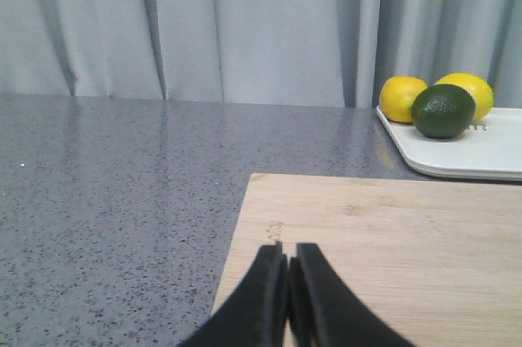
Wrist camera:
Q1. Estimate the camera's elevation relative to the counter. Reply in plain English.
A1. It's 16.0cm up.

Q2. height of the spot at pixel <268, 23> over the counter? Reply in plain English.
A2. Its height is 12.0cm.

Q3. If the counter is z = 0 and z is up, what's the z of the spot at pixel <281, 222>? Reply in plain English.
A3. It's 1.5cm up.

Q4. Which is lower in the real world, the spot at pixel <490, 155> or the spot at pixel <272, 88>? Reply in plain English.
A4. It's the spot at pixel <490, 155>.

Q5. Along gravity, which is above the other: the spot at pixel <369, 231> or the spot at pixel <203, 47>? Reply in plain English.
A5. The spot at pixel <203, 47> is higher.

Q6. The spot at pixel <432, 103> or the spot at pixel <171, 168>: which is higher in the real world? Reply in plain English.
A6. It's the spot at pixel <432, 103>.

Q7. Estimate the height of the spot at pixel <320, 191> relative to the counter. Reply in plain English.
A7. It's 1.6cm up.

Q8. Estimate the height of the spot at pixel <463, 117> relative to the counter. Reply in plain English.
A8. Its height is 3.4cm.

